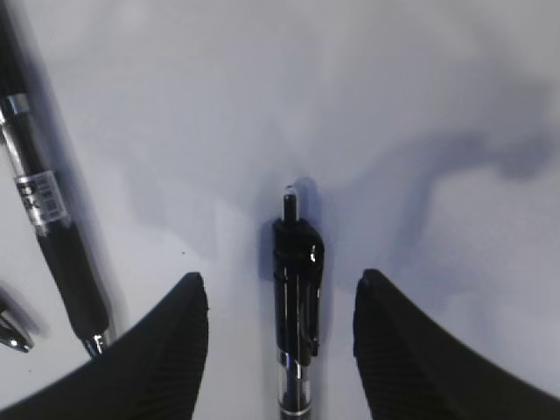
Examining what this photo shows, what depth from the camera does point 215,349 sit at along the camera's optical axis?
0.506 ft

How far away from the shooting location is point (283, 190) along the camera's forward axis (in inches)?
5.25

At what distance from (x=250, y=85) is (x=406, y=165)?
52 mm

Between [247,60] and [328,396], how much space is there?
119 mm

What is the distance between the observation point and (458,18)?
0.115 metres

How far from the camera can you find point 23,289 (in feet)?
0.503

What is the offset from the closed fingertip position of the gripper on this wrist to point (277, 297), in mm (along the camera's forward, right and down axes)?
(15, 0, 7)

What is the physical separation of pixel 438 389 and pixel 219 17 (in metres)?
0.104

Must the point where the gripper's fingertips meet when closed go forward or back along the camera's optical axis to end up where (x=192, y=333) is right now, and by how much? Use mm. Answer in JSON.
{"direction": "back", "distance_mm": 21}

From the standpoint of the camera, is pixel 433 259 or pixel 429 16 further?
pixel 433 259

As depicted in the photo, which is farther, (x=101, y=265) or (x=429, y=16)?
(x=101, y=265)

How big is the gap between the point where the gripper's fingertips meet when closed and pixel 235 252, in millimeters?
26

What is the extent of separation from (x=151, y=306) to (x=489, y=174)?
11.8cm

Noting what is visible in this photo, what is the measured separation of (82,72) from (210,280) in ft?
0.250

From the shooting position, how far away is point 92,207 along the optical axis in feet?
0.464

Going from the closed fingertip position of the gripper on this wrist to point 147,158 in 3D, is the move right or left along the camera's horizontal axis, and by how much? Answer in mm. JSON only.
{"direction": "left", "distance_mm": 41}

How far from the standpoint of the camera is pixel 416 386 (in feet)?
0.241

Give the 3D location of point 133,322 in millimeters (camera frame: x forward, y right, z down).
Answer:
(154, -53, 46)

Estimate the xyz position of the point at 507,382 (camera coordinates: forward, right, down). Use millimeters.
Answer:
(68, 35, 30)

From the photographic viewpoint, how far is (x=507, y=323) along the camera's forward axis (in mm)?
141

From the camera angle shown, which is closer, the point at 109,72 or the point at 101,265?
the point at 109,72

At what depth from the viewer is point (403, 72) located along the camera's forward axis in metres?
0.120

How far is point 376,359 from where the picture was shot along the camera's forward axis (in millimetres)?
98

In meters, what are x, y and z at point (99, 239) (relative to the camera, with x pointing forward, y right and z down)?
(0.145, -0.061, 0.015)
